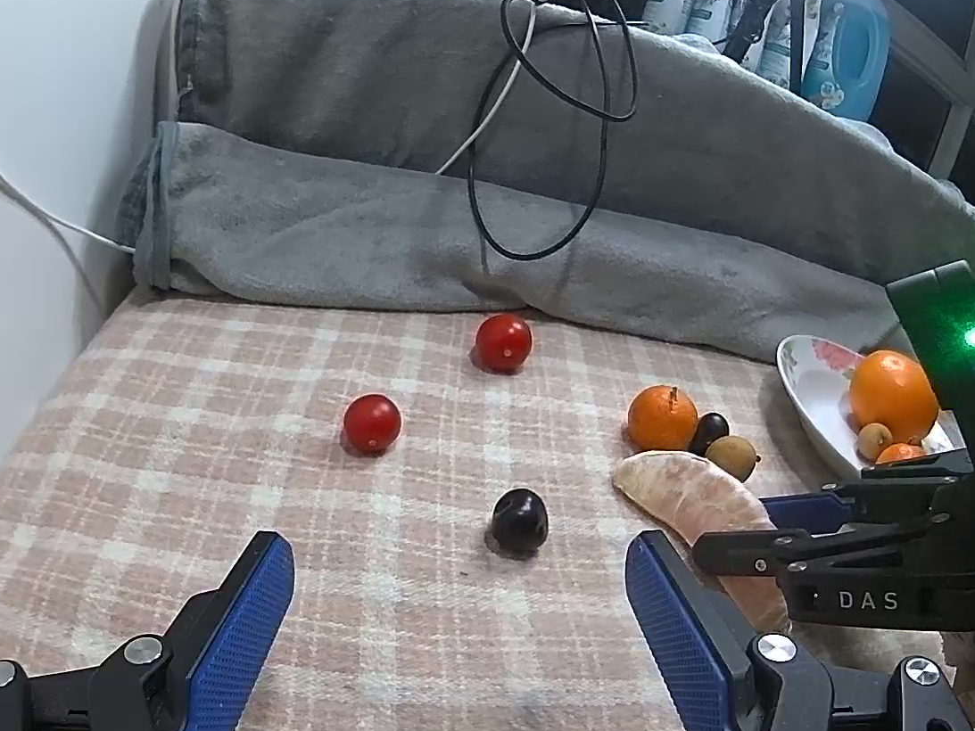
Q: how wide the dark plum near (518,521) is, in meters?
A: Approximately 0.023 meters.
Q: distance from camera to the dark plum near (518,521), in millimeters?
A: It's 207 millimeters away.
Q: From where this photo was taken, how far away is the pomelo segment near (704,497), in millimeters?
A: The camera is 226 millimeters from the pomelo segment near (704,497).
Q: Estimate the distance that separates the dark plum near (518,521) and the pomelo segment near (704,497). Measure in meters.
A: Looks like 0.089 meters.
